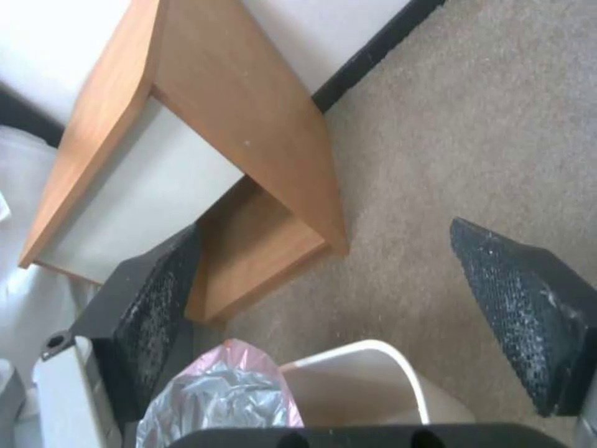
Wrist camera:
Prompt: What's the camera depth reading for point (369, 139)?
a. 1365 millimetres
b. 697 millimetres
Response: b

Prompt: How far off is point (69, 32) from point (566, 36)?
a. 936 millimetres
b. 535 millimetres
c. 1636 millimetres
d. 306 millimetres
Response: a

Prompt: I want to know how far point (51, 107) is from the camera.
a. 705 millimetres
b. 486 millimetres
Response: a

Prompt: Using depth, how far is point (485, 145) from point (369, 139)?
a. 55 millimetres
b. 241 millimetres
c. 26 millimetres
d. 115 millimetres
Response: b

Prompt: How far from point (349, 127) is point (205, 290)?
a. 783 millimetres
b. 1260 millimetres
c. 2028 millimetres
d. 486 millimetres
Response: d

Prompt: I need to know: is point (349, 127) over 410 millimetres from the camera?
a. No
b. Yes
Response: b

